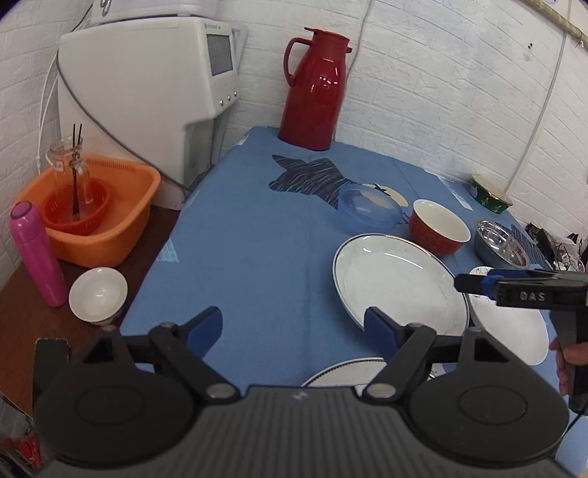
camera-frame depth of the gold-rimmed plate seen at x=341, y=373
Somewhere near 19 cm.
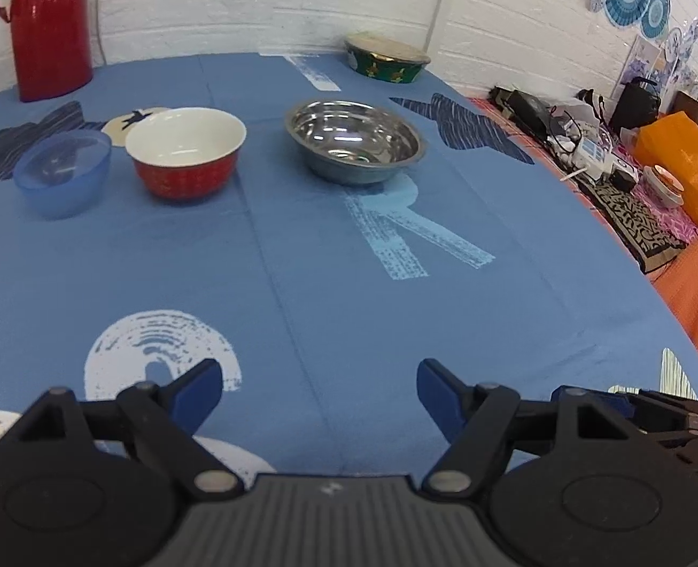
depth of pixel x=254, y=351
Somewhere near 25 cm.
